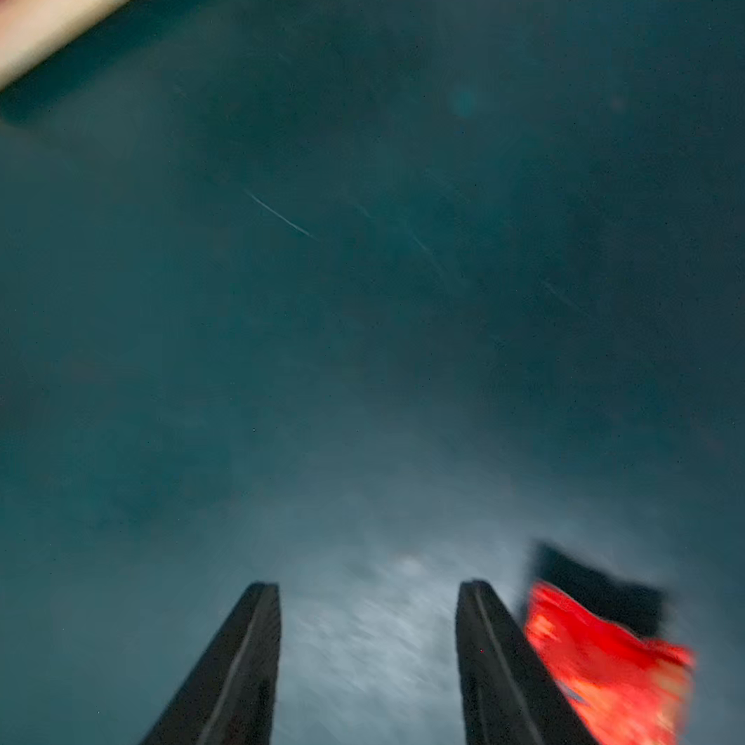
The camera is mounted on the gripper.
In the wrist camera image, what side-to-side and up-down translation aligns the tool tip with the red bag at (610, 670)? Answer: Right 9 cm and down 9 cm.
